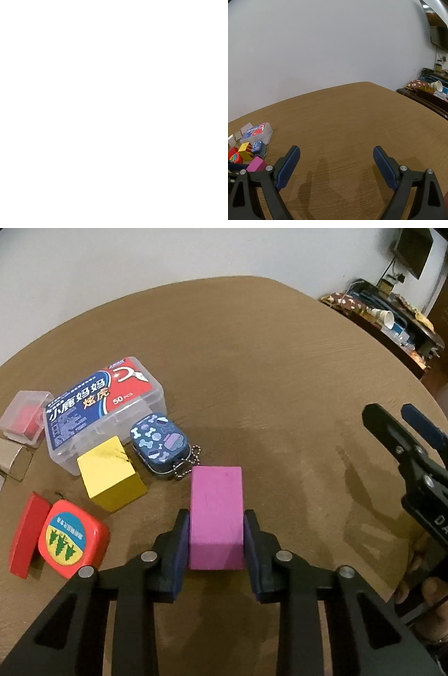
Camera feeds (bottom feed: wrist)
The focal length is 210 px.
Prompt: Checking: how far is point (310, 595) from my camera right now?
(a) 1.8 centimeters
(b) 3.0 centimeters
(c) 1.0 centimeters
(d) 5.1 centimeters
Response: (d) 5.1 centimeters

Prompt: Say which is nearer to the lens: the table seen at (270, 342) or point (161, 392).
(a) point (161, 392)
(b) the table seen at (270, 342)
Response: (a) point (161, 392)

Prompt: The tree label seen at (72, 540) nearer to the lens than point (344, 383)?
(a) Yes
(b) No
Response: (a) Yes

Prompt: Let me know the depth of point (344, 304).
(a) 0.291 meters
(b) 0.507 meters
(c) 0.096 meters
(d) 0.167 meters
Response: (b) 0.507 meters

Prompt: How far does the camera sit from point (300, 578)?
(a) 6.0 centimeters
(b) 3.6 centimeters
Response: (a) 6.0 centimeters

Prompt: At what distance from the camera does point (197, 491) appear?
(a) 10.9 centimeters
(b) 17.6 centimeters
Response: (a) 10.9 centimeters

